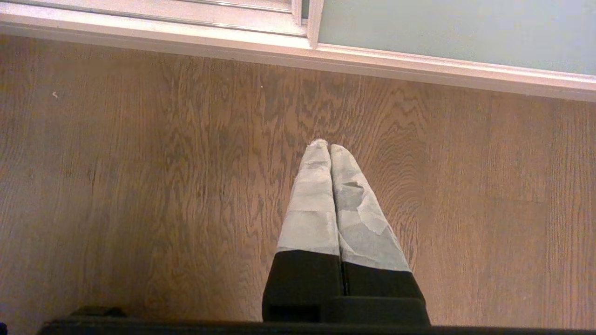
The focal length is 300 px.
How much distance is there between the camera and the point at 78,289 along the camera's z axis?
0.579 m

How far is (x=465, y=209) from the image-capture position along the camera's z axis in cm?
62.2

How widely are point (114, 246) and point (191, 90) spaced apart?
1.133 ft

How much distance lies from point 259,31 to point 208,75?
14.0 centimetres

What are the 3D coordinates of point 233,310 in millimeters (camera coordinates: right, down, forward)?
(-131, 281, 588)

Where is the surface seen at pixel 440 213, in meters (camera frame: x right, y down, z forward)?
(0.293, 0.094, 0.618)

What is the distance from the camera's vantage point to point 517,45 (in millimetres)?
482

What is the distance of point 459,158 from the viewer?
0.623m

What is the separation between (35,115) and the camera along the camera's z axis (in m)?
0.590

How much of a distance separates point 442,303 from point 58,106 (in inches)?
34.49

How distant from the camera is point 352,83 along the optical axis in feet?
2.021

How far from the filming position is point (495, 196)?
62.7 cm

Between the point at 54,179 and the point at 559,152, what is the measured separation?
3.447ft

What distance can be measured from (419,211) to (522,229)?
0.757 feet

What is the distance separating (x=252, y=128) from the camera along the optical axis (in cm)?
60.5

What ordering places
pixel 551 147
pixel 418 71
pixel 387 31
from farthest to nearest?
pixel 551 147 → pixel 418 71 → pixel 387 31

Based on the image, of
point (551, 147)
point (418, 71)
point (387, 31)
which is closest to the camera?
point (387, 31)

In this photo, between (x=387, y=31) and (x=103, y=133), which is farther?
(x=103, y=133)

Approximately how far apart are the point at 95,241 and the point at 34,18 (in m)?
0.423

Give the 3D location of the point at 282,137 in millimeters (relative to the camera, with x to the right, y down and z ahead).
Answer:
(-33, -62, 606)

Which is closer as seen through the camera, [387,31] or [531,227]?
[387,31]

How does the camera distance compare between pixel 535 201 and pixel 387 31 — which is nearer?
pixel 387 31

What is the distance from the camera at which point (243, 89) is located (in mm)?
607
